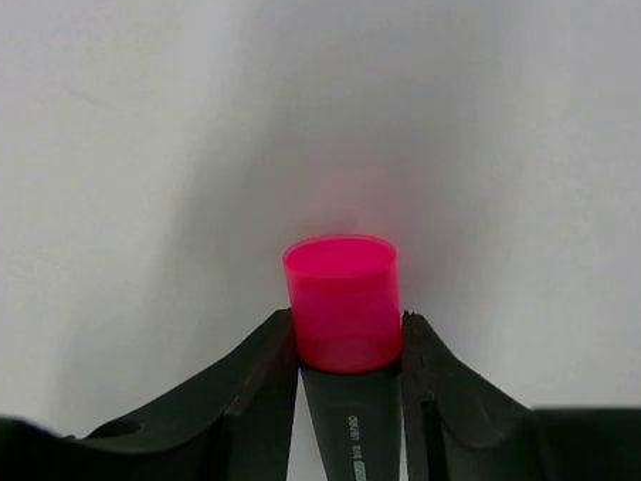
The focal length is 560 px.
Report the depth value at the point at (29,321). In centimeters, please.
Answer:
18.3 cm
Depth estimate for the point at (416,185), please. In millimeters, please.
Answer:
139 mm
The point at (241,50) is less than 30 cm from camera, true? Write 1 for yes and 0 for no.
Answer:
1
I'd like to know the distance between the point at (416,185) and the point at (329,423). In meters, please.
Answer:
0.064 m
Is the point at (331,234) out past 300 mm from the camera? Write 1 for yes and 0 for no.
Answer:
0
